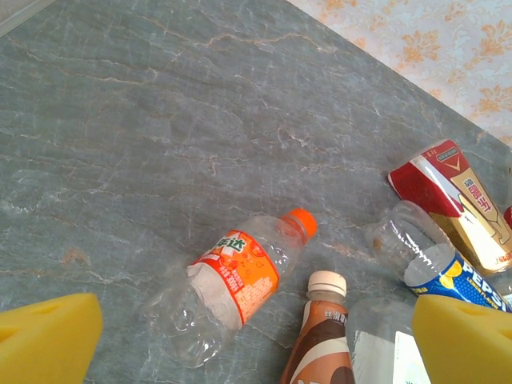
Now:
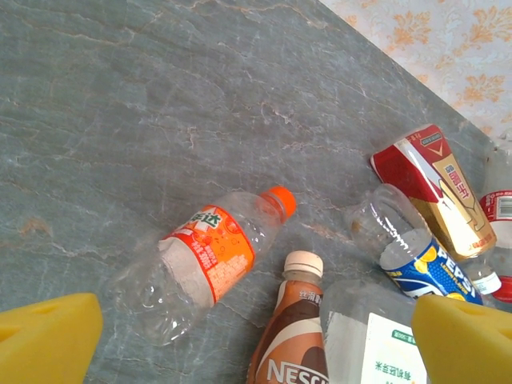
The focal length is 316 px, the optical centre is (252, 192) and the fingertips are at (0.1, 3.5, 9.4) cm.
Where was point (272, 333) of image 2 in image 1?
[299, 353]
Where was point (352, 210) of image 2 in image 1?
[372, 227]
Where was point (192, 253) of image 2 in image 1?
[219, 278]
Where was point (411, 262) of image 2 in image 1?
[436, 278]
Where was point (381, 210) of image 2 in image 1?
[401, 227]
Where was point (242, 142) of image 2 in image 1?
[261, 167]
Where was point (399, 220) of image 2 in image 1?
[420, 236]
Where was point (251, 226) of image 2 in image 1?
[274, 249]
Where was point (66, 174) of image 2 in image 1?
[100, 206]
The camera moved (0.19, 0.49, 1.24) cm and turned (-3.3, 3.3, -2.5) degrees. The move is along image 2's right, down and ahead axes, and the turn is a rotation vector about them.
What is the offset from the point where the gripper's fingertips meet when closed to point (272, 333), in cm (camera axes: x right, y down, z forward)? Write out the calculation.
In image 1: (299, 353)
Lens distortion: small
Without the rotation = (299, 353) rotated by (3.3, -3.3, 2.5) degrees = (273, 331)
Disparity in y = 331 - 333 = -2 px, too small to triangulate
Depth by eye: about 22.6 cm
Right of the camera = (x - centre x) * depth / focal length = (272 - 252) * 22.6 / 316 = 1.4 cm
Down from the camera = (y - centre y) * depth / focal length = (333 - 192) * 22.6 / 316 = 10.1 cm
Offset = (right, down, depth) - fingertips = (1.4, 10.1, 22.6) - (0.1, 3.5, 9.4) = (1.3, 6.6, 13.2) cm
Between the fingers? no
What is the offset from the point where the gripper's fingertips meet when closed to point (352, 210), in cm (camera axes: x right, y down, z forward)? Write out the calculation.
In image 1: (372, 227)
Lens distortion: small
Without the rotation = (372, 227) rotated by (3.3, -3.3, 2.5) degrees = (350, 213)
Disparity in y = 213 - 210 = 3 px, too small to triangulate
Depth by eye: about 30.8 cm
Right of the camera = (x - centre x) * depth / focal length = (352 - 252) * 30.8 / 316 = 9.7 cm
Down from the camera = (y - centre y) * depth / focal length = (210 - 192) * 30.8 / 316 = 1.8 cm
Offset = (right, down, depth) - fingertips = (9.7, 1.8, 30.8) - (0.1, 3.5, 9.4) = (9.6, -1.7, 21.4) cm
Between the fingers? no
